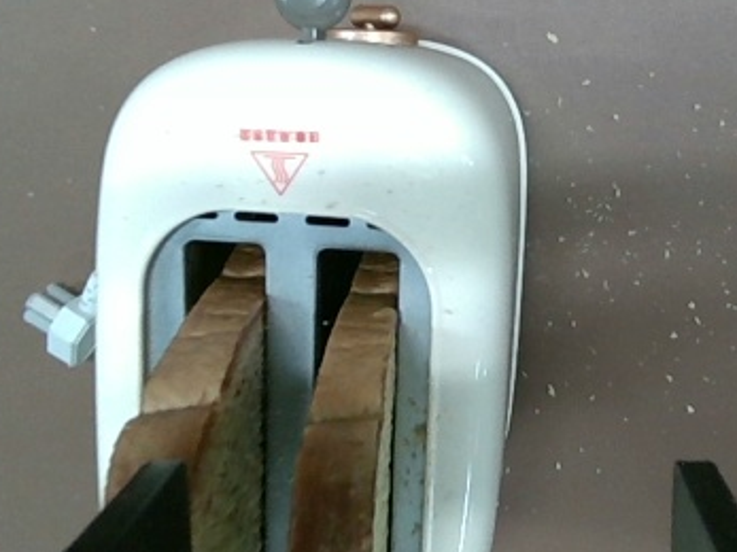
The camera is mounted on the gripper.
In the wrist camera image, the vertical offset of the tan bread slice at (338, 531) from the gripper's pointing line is 1.9 cm down.
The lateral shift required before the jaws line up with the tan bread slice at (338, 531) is 2.2 cm to the left.
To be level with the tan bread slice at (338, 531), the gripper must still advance 1.5 cm.
